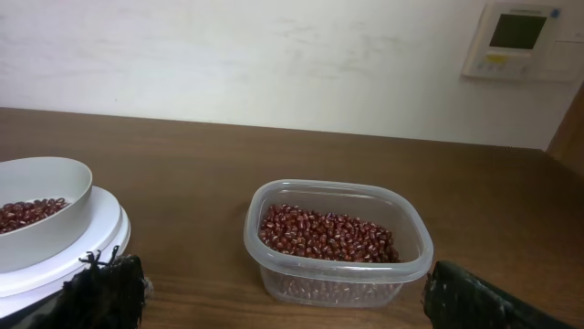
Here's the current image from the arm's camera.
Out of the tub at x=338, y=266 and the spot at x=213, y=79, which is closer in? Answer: Closer: the tub at x=338, y=266
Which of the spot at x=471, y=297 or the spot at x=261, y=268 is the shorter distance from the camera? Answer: It's the spot at x=471, y=297.
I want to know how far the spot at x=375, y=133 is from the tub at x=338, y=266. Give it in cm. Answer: Straight line: 46.1 centimetres.
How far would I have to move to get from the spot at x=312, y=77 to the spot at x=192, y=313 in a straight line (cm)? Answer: It comes to 45.7 centimetres.
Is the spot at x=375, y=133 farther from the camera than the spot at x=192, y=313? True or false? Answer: true
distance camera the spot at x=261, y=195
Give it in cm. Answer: That's 29.1 centimetres.
